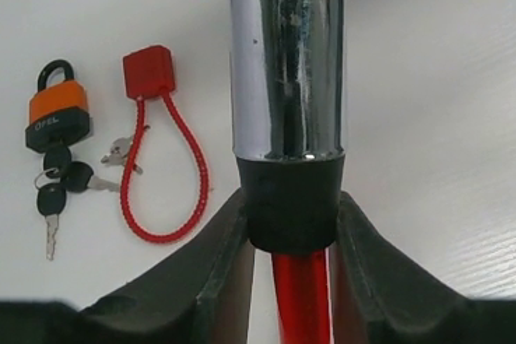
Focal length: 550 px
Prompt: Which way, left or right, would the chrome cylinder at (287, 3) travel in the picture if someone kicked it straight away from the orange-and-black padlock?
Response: right

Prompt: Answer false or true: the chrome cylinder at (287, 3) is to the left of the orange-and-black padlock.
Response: false

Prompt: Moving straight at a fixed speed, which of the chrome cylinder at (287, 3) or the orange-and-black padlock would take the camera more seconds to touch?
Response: the orange-and-black padlock

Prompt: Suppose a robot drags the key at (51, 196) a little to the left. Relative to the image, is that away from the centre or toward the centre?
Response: away from the centre

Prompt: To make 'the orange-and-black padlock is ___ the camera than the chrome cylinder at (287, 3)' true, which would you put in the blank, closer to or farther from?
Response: farther from

